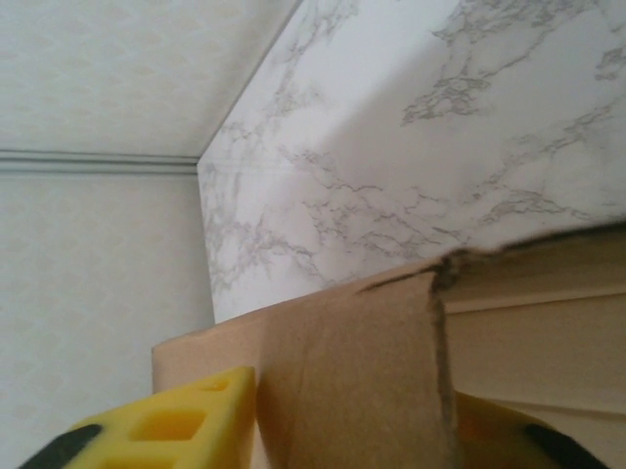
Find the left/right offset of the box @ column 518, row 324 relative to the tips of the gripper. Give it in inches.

Seen from the wrist camera, the box @ column 518, row 324 is offset from the fingertips by 4.1 inches to the right.

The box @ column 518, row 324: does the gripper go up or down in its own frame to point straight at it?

For pointing at the box @ column 518, row 324, the required vertical shift in the gripper's frame is down.

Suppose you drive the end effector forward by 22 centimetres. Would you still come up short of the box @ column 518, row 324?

No

